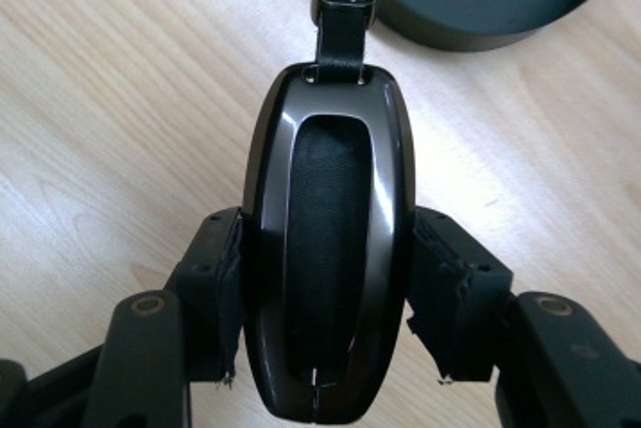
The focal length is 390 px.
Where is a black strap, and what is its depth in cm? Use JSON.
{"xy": [344, 22], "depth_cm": 8.5}
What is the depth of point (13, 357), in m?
0.234
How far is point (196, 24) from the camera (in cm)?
21.4
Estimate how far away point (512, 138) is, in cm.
21.8
